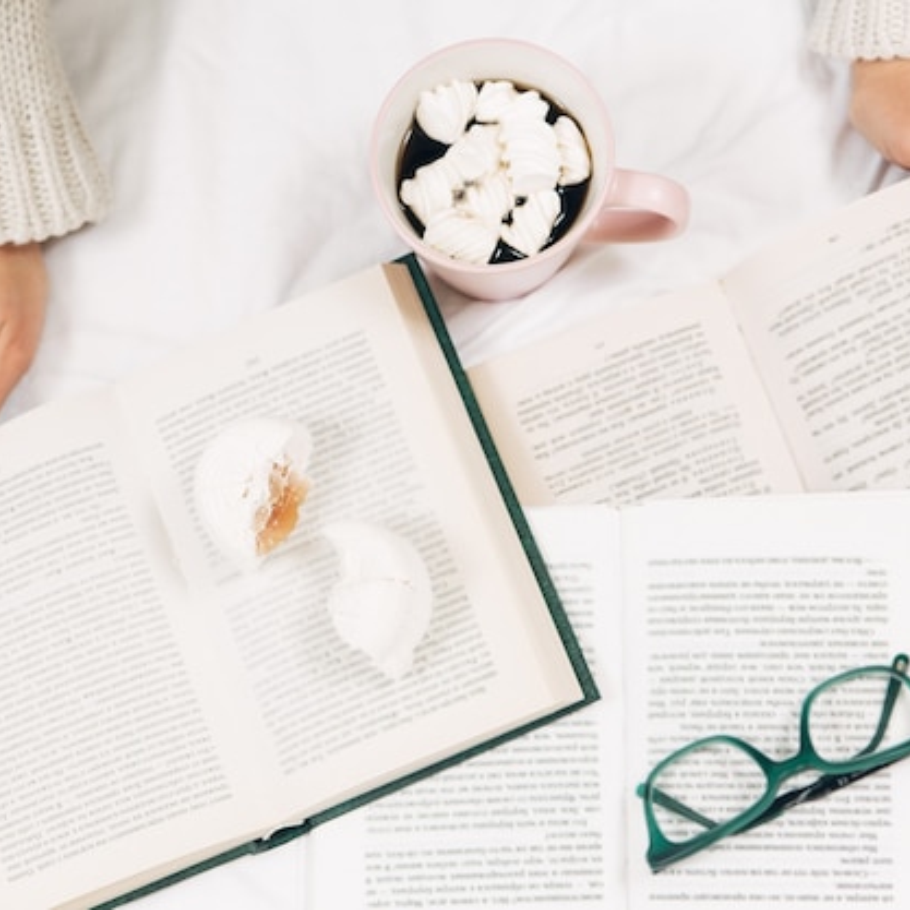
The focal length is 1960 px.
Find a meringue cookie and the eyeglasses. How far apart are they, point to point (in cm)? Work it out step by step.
Meringue cookie: pixel (378, 594), depth ≈ 76.4 cm
Eyeglasses: pixel (756, 780), depth ≈ 78.7 cm
Gap in the image plane ≈ 16.9 cm
Depth gap = 78.7 - 76.4 = 2.3 cm
Straight-line distance = √(gap in the image plane² + depth gap²) = √(16.9² + 2.3²) = 17.1 cm
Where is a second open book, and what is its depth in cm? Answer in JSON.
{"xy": [839, 396], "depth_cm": 80.8}
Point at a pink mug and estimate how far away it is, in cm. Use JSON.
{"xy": [605, 186], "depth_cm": 74.0}
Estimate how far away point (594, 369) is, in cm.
82.0
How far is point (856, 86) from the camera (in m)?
0.839
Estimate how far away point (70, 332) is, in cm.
84.0
